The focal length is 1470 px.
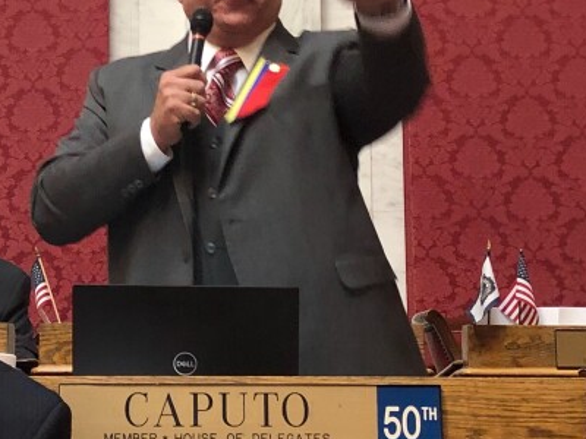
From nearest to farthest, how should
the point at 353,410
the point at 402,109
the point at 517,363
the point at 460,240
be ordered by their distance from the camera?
1. the point at 353,410
2. the point at 402,109
3. the point at 517,363
4. the point at 460,240

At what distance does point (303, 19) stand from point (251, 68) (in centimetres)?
300

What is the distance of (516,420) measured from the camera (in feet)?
7.64

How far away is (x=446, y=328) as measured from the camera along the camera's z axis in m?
3.54

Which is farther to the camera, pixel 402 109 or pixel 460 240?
pixel 460 240

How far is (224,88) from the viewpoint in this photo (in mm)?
3296

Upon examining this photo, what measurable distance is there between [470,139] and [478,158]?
9 centimetres

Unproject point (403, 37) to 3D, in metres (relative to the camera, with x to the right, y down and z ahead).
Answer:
(0.23, -0.38, 3.04)

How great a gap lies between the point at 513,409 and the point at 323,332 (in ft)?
2.56

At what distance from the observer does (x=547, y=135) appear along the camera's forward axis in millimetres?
6513

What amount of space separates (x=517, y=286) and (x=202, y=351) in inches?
150

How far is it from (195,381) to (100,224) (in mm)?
920

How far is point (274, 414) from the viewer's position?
2.29m

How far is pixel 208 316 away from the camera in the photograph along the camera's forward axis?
2398 millimetres

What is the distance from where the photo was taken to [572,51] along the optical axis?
655cm

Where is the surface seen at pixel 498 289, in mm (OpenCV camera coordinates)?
(872, 294, 6385)

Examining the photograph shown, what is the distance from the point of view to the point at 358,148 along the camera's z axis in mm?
3390

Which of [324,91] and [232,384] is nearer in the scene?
[232,384]

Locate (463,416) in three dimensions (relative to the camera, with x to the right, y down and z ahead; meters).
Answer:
(0.26, 0.30, 2.32)

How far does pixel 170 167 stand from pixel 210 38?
1.31 feet

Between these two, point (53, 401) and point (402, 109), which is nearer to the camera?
point (53, 401)

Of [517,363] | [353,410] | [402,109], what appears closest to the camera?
[353,410]

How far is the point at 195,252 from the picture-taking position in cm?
317
